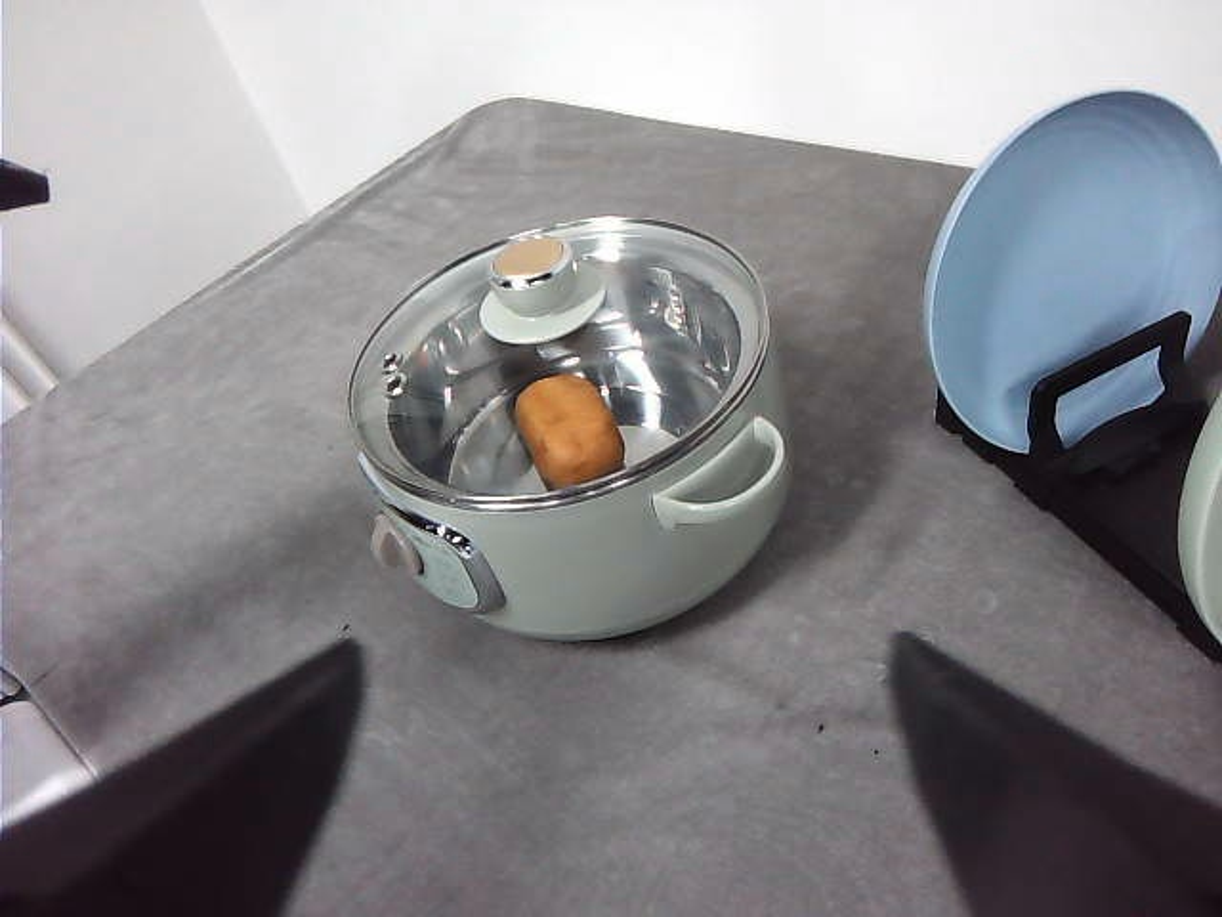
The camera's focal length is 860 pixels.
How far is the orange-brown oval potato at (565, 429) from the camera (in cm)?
51.2
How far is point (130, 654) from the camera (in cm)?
57.4
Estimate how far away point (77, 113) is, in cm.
129.4
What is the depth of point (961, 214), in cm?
44.6
